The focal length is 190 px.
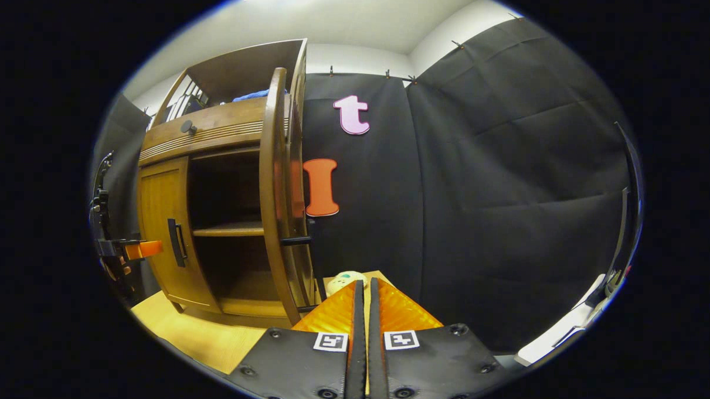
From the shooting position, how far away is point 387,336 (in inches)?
2.46

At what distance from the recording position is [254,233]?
0.40 meters

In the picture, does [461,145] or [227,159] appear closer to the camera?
[227,159]

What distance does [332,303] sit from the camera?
10.2 cm

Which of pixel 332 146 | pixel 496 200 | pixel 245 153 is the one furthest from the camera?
pixel 332 146

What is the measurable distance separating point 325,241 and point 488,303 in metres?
0.96

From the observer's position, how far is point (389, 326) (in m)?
0.07

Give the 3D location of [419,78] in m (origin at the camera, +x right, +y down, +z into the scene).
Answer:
(0.469, -1.033, 1.067)

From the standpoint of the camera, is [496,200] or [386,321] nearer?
[386,321]

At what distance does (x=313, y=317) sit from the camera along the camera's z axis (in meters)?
0.08

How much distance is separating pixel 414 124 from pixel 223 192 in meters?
1.26

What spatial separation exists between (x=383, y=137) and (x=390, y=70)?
0.82m

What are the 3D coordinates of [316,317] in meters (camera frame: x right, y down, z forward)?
(-0.022, 0.075, 0.084)

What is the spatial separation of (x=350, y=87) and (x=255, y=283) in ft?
4.68

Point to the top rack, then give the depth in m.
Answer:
(221, 113), 0.375 m

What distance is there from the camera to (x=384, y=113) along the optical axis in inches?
45.30

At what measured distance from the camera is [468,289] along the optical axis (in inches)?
28.06

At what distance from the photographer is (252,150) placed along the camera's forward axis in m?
0.42

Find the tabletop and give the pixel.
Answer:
(203, 336)
